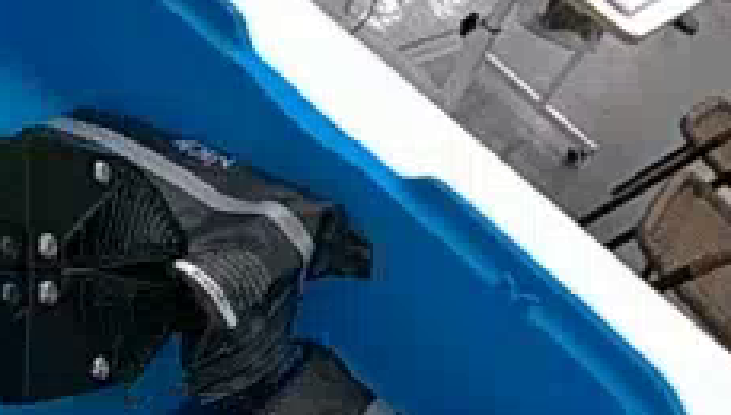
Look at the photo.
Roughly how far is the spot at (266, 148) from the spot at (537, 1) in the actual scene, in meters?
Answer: 1.327 m.
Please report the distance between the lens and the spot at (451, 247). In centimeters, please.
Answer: 22.2 cm.
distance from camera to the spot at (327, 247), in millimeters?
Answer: 231 mm.
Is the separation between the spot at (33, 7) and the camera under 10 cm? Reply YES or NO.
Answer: NO.
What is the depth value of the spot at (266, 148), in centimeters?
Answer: 24.5 cm.
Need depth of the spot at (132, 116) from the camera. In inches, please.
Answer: 10.6 in.
